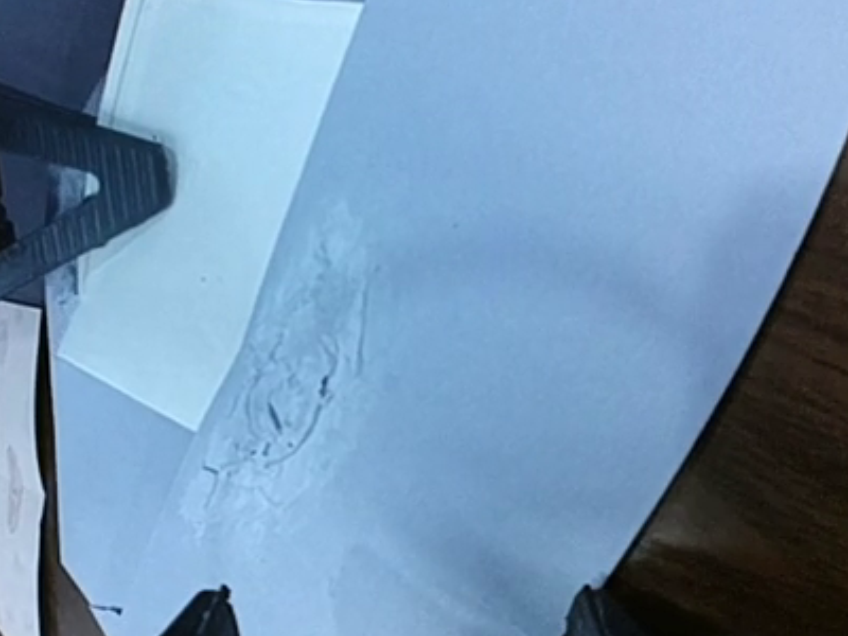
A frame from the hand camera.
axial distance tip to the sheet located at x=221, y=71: 0.09 m
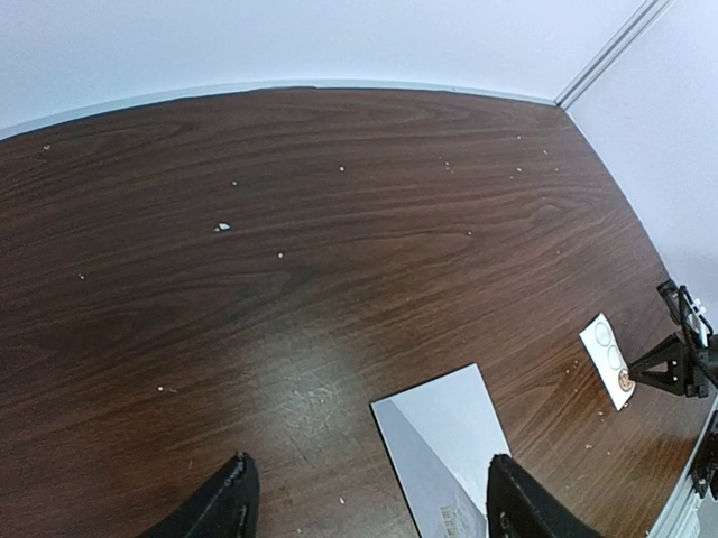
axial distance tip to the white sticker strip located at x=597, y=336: 0.29 m
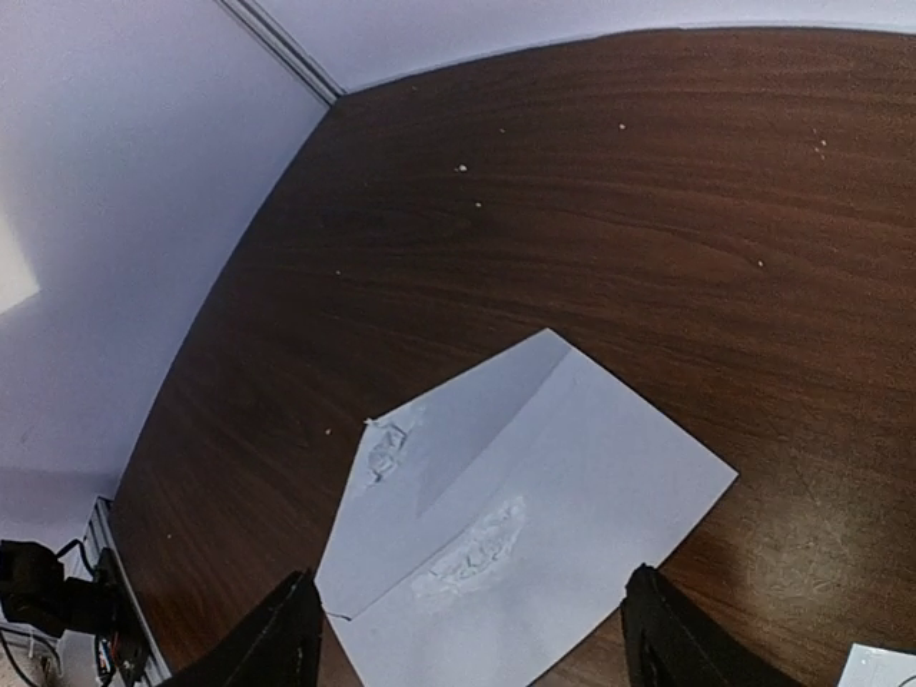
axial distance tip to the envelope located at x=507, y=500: 0.12 m
